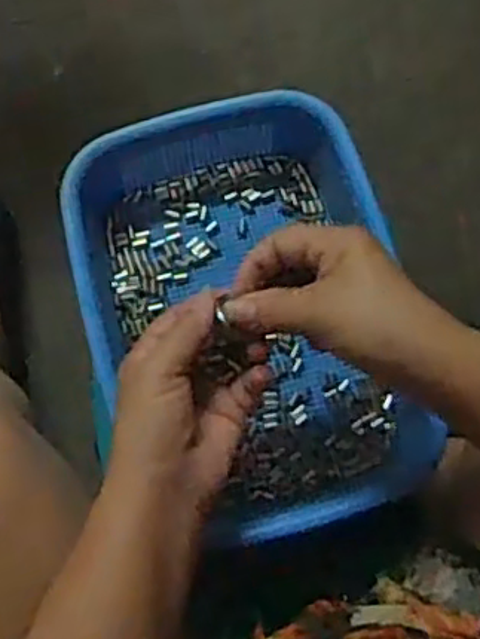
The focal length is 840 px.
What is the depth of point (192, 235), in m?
0.560
